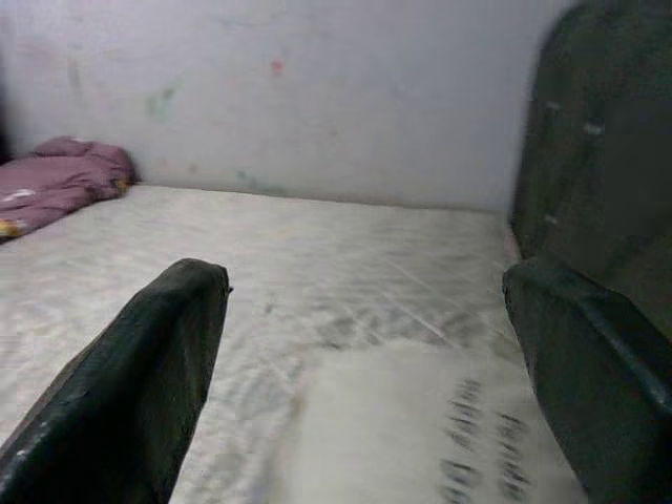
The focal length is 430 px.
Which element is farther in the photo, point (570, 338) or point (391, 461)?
point (391, 461)

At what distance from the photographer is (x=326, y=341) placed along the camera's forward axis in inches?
28.51

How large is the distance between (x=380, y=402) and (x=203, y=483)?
25.5cm

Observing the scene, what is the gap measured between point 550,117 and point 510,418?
623mm

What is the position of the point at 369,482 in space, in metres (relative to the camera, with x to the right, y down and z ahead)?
(0.026, 0.182, 0.330)

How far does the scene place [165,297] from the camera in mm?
75

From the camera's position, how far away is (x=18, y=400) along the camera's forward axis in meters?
0.62

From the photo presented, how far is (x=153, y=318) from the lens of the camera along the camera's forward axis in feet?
0.23

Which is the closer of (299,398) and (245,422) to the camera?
(299,398)

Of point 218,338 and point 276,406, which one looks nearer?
point 218,338

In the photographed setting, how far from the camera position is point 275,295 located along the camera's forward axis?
84.8 cm

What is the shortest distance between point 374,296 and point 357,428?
46.4 centimetres

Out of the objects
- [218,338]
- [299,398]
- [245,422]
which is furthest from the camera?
[245,422]

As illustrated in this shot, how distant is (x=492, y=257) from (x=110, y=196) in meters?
1.15

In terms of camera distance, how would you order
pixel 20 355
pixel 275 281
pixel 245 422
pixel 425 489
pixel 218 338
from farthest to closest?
pixel 275 281
pixel 20 355
pixel 245 422
pixel 425 489
pixel 218 338

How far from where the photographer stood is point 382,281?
0.88 meters

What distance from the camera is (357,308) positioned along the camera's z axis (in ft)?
2.64

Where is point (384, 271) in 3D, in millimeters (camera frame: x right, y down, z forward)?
(106, 51, 919)

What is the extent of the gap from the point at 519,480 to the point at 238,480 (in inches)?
12.72

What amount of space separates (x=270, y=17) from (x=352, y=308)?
0.84 meters

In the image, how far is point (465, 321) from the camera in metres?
0.76

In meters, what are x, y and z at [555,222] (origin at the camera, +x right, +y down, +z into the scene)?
(0.364, -0.042, 0.706)

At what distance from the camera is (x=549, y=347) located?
83mm
